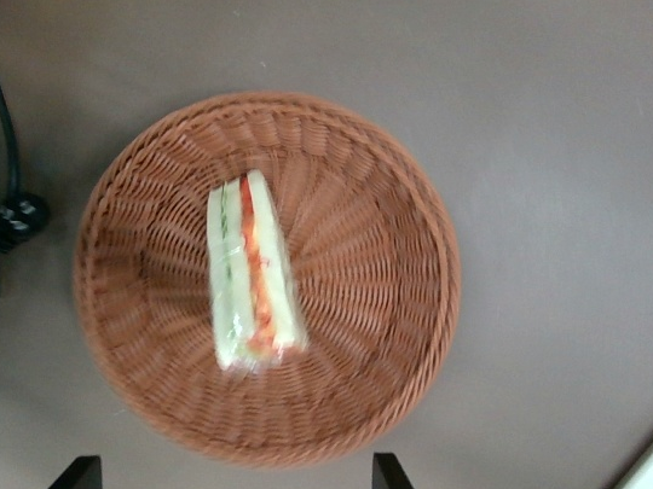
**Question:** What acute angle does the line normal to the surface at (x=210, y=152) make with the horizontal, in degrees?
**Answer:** 29°

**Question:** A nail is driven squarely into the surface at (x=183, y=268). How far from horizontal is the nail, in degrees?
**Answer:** 84°

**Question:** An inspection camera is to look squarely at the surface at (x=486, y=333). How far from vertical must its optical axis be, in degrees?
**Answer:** 0°

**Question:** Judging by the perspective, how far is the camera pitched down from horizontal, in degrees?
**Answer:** 81°

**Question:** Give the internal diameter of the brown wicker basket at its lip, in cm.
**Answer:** 27.3 cm

